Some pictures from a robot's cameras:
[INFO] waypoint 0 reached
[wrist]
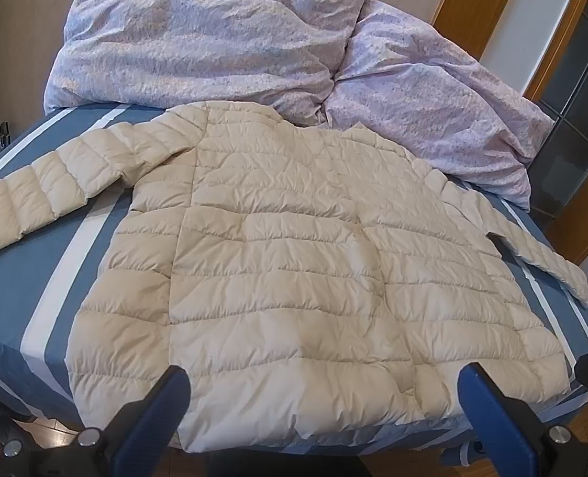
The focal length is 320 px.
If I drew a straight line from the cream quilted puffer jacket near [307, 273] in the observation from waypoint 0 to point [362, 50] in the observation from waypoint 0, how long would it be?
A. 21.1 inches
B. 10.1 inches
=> A
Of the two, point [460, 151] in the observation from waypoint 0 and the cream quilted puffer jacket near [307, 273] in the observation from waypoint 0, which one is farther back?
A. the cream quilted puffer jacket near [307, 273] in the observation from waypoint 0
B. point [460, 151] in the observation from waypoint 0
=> B
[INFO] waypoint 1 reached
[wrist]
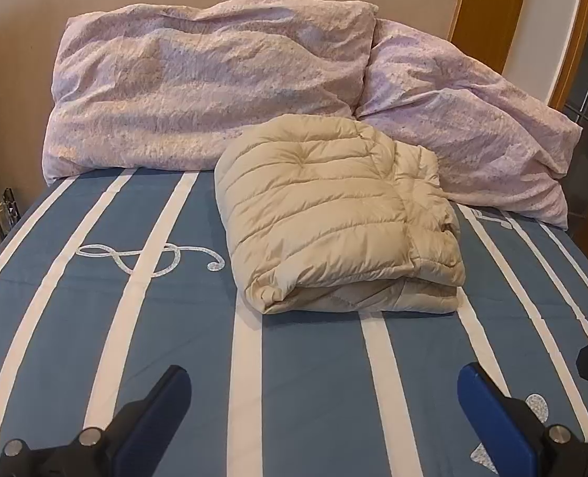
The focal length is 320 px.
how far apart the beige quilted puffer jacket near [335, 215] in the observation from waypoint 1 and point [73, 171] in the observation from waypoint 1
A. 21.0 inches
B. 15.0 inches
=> A
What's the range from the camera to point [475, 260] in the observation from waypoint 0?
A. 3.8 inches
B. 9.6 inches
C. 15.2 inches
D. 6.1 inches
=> C
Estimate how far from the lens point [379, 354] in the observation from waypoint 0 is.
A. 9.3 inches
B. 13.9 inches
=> A
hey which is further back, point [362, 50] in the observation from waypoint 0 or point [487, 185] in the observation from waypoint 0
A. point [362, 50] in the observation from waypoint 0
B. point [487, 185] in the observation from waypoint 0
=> B
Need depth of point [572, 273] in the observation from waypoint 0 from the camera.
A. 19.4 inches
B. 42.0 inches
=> A
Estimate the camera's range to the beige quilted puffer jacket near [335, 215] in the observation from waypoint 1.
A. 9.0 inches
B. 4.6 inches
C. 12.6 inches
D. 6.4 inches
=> C
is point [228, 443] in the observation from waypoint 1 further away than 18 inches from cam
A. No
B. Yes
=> A
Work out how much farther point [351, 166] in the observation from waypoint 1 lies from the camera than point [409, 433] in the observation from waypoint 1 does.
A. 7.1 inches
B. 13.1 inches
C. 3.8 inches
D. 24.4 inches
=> A
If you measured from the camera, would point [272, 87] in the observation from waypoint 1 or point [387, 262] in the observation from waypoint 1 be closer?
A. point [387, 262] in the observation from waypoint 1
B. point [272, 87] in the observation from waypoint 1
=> A
